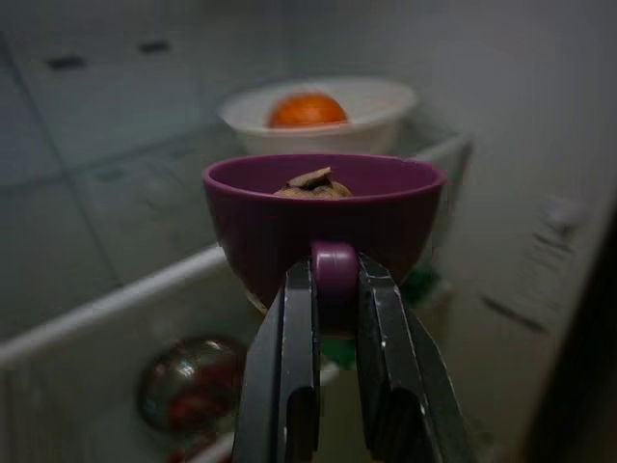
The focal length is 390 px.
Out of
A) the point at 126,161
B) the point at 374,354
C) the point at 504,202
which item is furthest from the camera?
the point at 126,161

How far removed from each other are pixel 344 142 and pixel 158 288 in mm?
159

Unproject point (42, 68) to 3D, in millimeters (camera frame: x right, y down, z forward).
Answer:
(-258, -151, 366)

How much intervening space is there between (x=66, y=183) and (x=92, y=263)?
0.098 m

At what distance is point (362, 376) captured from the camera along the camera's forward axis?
0.082 metres

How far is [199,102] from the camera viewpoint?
0.472 m

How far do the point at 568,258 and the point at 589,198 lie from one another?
57mm

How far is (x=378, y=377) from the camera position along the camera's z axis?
0.235ft

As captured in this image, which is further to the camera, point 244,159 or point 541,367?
point 541,367

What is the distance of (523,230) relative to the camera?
35.2 cm

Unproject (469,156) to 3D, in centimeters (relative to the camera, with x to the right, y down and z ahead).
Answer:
(14.6, -6.7, 36.5)

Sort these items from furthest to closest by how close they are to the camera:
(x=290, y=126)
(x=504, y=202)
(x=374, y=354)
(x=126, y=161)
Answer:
(x=126, y=161), (x=504, y=202), (x=290, y=126), (x=374, y=354)

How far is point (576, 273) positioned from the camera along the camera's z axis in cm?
33.2

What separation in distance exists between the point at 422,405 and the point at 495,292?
38.0 centimetres

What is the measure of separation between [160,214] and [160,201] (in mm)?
17

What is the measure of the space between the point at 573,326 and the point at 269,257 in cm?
35.5

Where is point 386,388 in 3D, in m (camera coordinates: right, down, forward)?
(0.013, 0.028, 0.068)

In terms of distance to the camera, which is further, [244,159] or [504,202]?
[504,202]

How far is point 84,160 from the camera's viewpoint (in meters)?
0.416

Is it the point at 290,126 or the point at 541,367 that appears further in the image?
the point at 541,367

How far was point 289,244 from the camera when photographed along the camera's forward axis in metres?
0.118

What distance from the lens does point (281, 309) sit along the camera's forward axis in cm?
8.4

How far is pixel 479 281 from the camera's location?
1.347 feet
